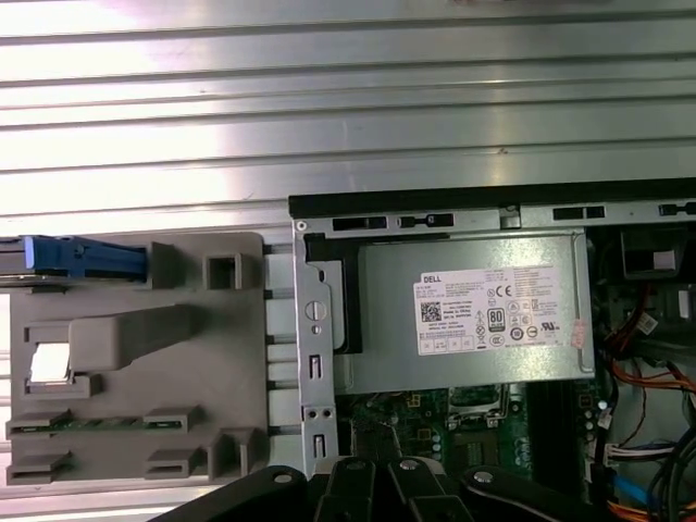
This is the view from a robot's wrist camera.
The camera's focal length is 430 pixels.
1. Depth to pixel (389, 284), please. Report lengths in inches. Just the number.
8.7
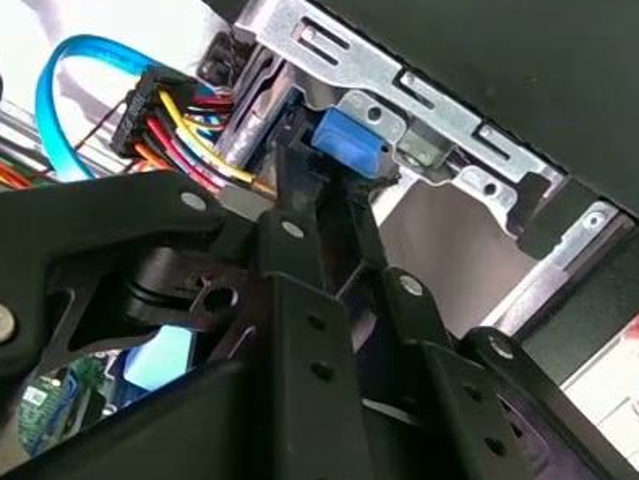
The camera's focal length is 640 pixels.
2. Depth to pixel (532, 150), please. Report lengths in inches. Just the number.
5.8
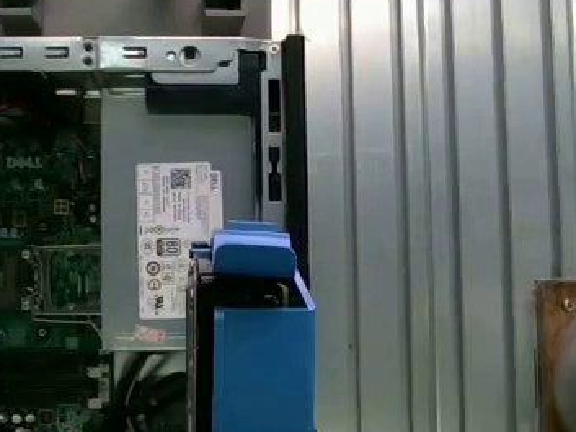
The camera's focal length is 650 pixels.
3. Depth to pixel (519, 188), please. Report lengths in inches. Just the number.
20.4
